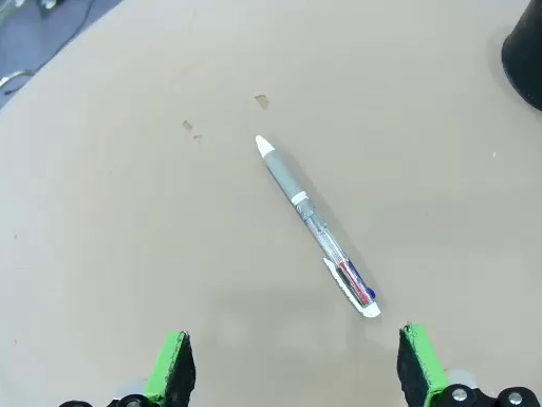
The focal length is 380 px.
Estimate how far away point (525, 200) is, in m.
0.229
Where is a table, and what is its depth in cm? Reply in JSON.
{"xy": [105, 240], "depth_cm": 26.7}
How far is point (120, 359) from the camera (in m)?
0.255
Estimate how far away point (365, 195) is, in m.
0.245
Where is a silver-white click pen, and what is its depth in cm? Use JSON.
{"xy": [317, 227], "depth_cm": 24.0}
